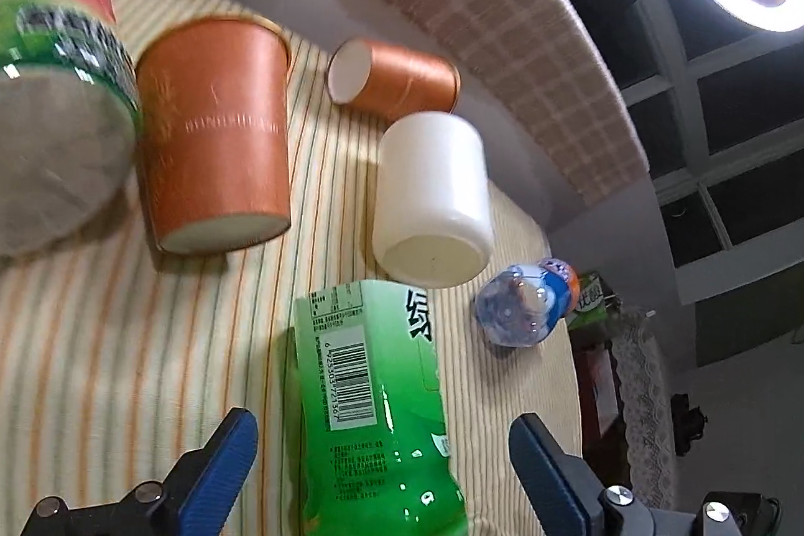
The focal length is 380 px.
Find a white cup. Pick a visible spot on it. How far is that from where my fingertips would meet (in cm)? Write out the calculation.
Where the fingertips would meet: at (378, 414), depth ~ 13.1 cm
White cup: at (431, 237), depth ~ 19.1 cm
Forward = object depth - fingertip depth = 19.1 - 13.1 = 6.0 cm
Right of the fingertips ~ 2.7 cm
Down from the fingertips ~ -7.4 cm
Total distance = sqrt(forward**2 + right**2 + down**2) = sqrt(6.0**2 + 2.7**2 + (-7.4)**2) = 9.9 cm
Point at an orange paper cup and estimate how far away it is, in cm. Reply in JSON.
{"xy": [393, 83], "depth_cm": 22.7}
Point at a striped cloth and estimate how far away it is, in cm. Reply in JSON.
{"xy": [68, 369], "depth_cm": 10.0}
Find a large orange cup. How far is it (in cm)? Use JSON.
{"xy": [214, 150], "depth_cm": 10.8}
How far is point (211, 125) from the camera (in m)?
0.107
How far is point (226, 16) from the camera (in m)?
0.104
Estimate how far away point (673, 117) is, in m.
1.085
